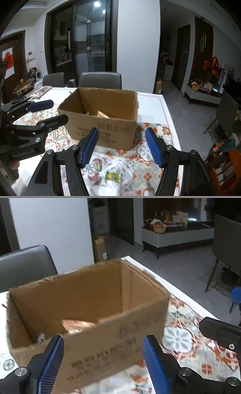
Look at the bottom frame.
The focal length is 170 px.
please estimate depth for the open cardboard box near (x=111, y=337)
About 225 mm.

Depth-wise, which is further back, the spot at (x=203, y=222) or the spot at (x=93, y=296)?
The spot at (x=203, y=222).

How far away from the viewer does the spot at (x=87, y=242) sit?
About 1404 mm.

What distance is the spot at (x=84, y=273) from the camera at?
About 320 mm.

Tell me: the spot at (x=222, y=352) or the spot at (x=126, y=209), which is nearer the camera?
The spot at (x=222, y=352).

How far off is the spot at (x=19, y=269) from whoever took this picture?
About 577 mm.

